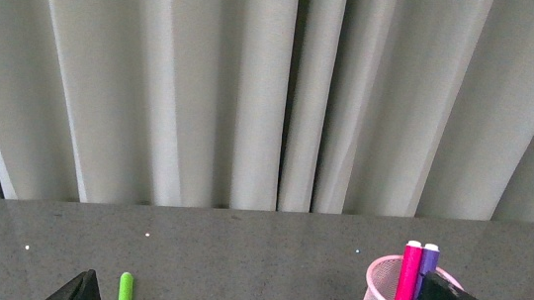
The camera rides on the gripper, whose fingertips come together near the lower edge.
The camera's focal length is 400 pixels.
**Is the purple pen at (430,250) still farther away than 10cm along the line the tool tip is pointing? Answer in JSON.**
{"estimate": true}

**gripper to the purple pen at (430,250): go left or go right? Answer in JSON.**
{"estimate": "right"}

